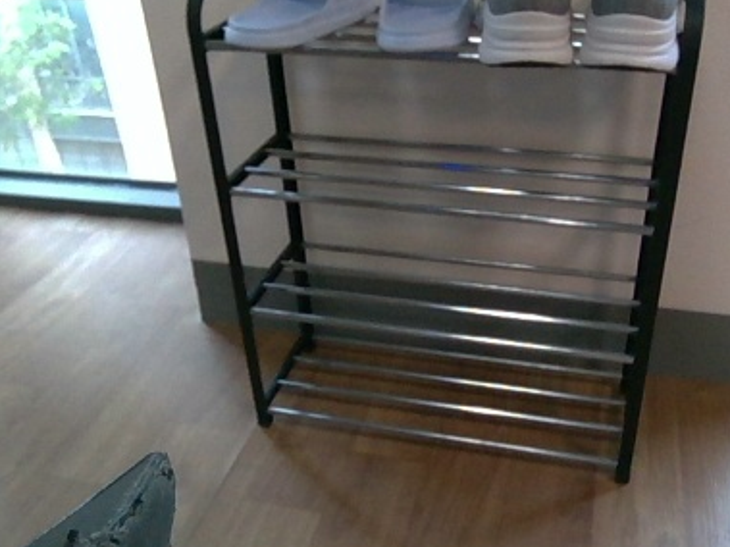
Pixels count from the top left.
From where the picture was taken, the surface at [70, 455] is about 1090 mm away.
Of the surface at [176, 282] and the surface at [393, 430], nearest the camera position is the surface at [393, 430].
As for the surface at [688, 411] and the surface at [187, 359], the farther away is the surface at [187, 359].
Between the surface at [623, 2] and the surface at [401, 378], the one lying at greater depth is the surface at [401, 378].
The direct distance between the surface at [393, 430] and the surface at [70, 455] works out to 453 mm.
